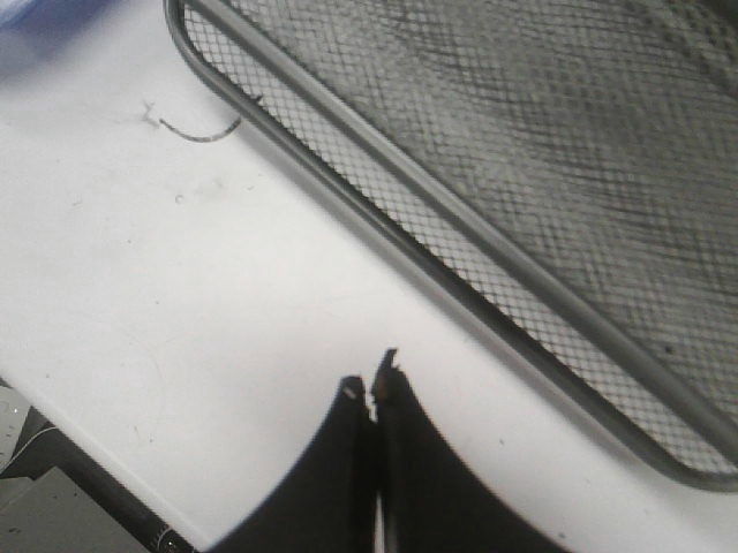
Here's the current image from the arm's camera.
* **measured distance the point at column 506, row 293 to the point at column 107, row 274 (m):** 0.151
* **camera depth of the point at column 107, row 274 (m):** 0.222
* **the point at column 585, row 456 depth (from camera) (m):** 0.217
